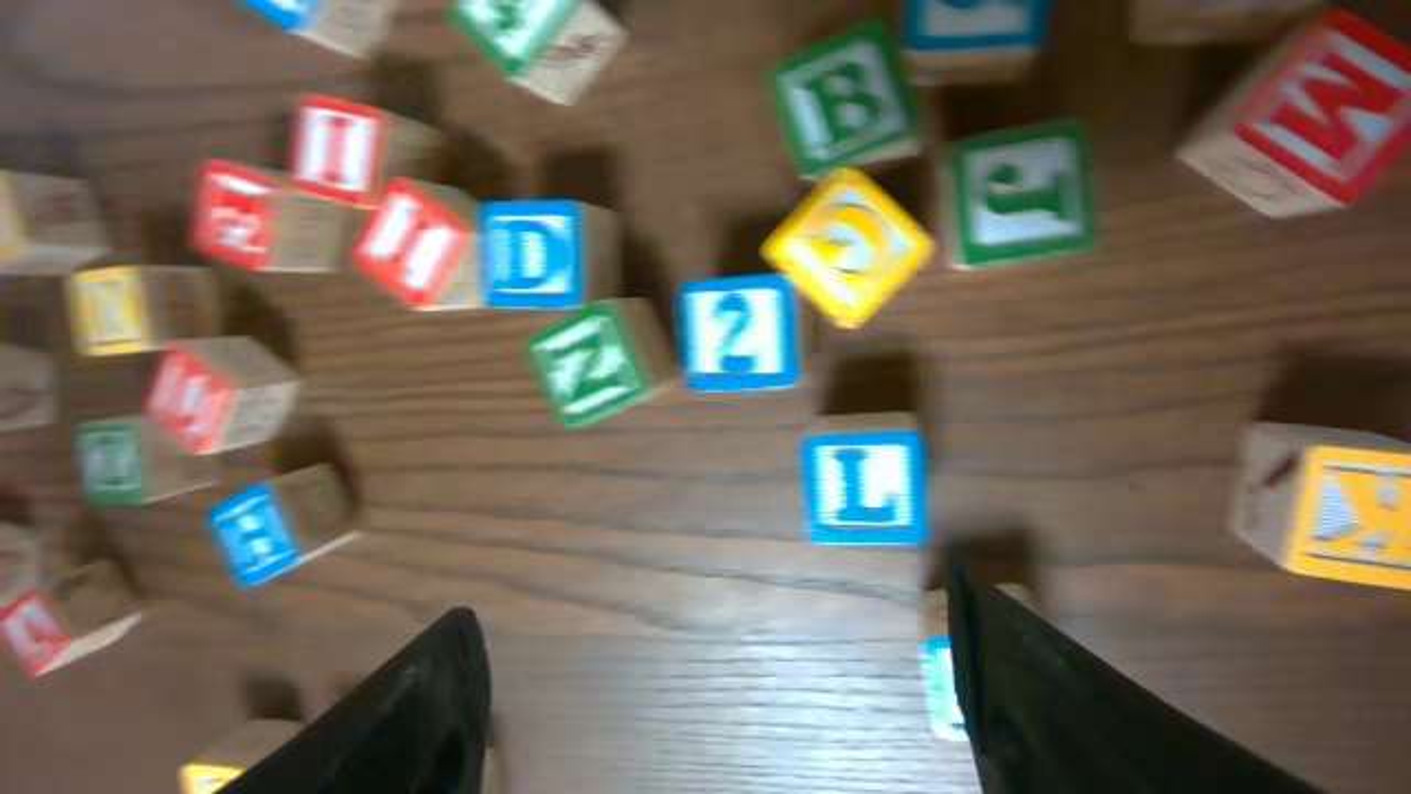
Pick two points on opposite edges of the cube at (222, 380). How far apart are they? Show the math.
Physical size ≈ 4.0 cm
Edge pixels: (222, 338), (222, 451)
Apparent size = 451 - 338 = 113 px
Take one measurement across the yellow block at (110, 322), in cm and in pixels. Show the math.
Physical size ≈ 2.9 cm
Edge pixels: (103, 270), (115, 353)
Apparent size = sqrt((115 - 103)^2 + (353 - 270)^2) = 84 px
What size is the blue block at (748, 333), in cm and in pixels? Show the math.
Physical size ≈ 3.2 cm
Edge pixels: (679, 339), (798, 329)
Apparent size = sqrt((798 - 679)^2 + (339 - 329)^2) = 119 px
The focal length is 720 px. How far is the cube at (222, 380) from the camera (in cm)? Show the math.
Depth = focal length * physical size / apparent size = 720 * 4.0 / 113 = 25.5 cm
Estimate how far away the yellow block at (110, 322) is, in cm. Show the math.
Depth = focal length * physical size / apparent size = 720 * 2.9 / 84 = 24.9 cm
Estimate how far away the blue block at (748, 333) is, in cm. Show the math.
Depth = focal length * physical size / apparent size = 720 * 3.2 / 119 = 19.4 cm
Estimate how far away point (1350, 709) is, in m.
0.190
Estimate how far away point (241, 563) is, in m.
0.249
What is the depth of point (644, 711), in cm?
24.8
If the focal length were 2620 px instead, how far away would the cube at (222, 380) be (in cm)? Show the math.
Depth = focal length * physical size / apparent size = 2620 * 4.0 / 113 = 92.7 cm
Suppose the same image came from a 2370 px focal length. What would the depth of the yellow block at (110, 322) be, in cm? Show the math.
Depth = focal length * physical size / apparent size = 2370 * 2.9 / 84 = 81.8 cm
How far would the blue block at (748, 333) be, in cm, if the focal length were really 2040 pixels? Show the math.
Depth = focal length * physical size / apparent size = 2040 * 3.2 / 119 = 54.9 cm
